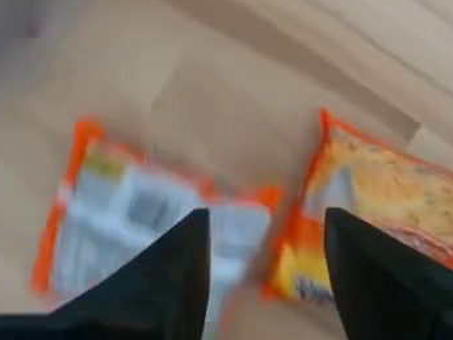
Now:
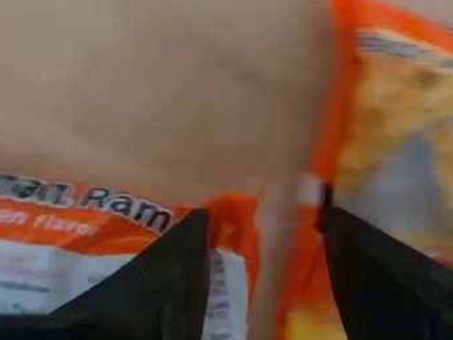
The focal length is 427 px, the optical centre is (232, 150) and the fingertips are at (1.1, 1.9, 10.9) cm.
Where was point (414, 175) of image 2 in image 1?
[343, 183]
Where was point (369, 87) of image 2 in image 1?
[331, 148]
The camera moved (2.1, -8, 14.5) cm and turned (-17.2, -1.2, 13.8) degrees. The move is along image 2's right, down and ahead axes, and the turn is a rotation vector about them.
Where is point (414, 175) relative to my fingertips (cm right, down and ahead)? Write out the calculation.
Match in image 1: (343, 183)
Lens distortion: small
With the camera's turn undone = (343, 183) rotated by (17.2, 1.2, -13.8) degrees = (345, 24)
Parallax in y = 24 − 175 = -151 px
Pixels from centre = 24 − 150 = -126 px
Depth = (focal length × move down − pixels from centre × move ahead) / parallax = (427 × (-8) − (-126) × 14.5) / (-151) = (-3416 − (-1827)) / (-151) = -1589 / (-151) = 10.5 cm
Right of the camera = (x − centre x) × depth / focal length = (414 − 232) × 10.5 / 427 = 4.5 cm
Down from the camera = (y − centre y) × depth / focal length = (175 − 150) × 10.5 / 427 = 0.6 cm
Offset = (right, down, depth) − fingertips = (4.5, 0.6, 10.5) − (1.1, 1.9, 10.9) = (3.4, -1.3, -0.4) cm
Is that point where the fingertips would close? maybe
